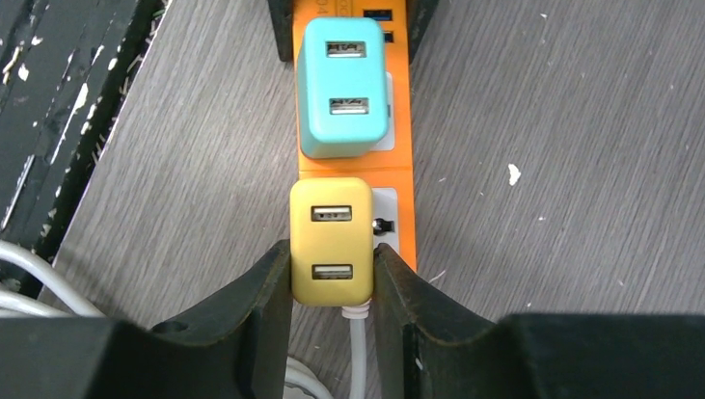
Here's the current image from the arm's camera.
Between pixel x=428, y=122 and pixel x=681, y=338, the one lying at greater depth is pixel x=428, y=122.
In this image, the depth of pixel x=199, y=113 is roughly 0.199 meters.
The depth at pixel x=197, y=188 is 0.199 meters.
